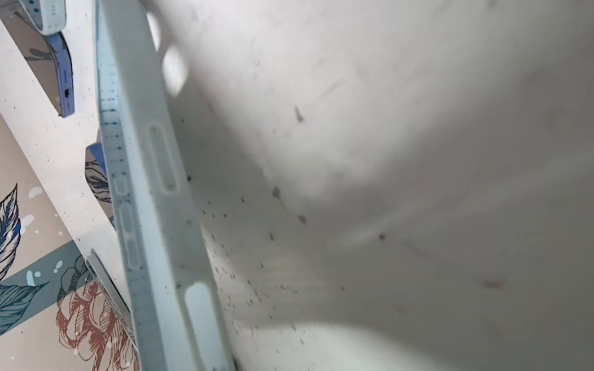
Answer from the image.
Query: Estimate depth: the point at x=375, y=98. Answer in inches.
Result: The point at x=375, y=98 sits about 2.7 in away.
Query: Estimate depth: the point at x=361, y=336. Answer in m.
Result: Estimated at 0.104 m.
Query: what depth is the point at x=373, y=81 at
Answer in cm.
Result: Roughly 6.8 cm from the viewpoint.
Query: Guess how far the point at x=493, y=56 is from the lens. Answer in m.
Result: Looks like 0.055 m.
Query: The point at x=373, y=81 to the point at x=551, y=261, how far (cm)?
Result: I'd say 3.6 cm.
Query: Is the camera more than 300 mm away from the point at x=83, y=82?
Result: Nope
